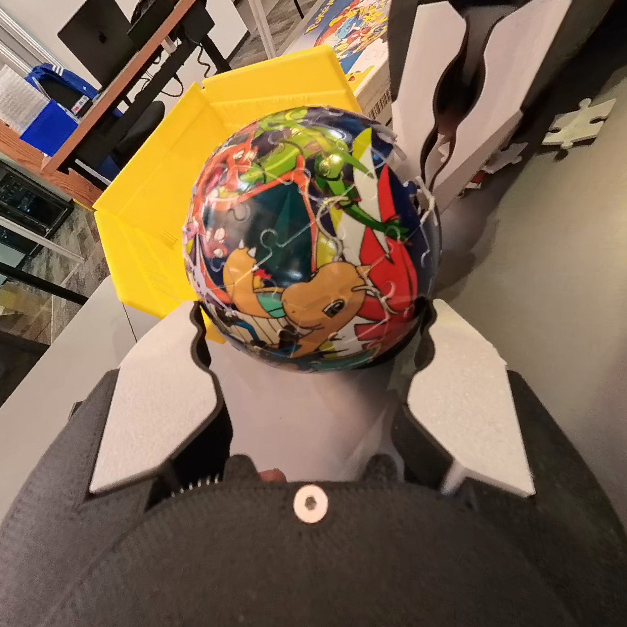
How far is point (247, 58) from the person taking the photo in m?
3.490

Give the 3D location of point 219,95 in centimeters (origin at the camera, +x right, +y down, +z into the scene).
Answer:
(-11.3, -26.3, 33.0)

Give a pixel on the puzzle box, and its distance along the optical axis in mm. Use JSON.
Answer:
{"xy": [353, 32], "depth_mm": 289}

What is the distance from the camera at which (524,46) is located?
120 millimetres

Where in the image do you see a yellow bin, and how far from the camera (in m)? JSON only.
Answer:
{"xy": [154, 189], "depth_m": 0.383}

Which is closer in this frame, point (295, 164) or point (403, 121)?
point (295, 164)

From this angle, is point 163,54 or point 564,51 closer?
point 564,51

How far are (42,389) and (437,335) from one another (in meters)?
0.652

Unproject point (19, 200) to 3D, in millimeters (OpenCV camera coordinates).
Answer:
(-5239, -2014, 4847)

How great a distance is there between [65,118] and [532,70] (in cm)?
171.8

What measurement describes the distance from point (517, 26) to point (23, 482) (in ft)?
2.144

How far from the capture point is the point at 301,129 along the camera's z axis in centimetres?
9.6

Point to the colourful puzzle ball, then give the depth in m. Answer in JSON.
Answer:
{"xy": [311, 238], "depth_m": 0.088}

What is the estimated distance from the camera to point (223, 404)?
7.2cm

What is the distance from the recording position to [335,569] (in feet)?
0.135

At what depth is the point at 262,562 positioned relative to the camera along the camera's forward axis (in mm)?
42

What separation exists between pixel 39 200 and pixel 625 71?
7.340 m

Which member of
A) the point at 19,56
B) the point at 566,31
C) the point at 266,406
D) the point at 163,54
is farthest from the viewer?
the point at 19,56

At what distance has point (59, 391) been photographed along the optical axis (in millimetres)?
435

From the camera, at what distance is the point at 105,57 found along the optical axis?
1.313 metres

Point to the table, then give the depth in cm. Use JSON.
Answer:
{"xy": [548, 273], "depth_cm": 15.0}
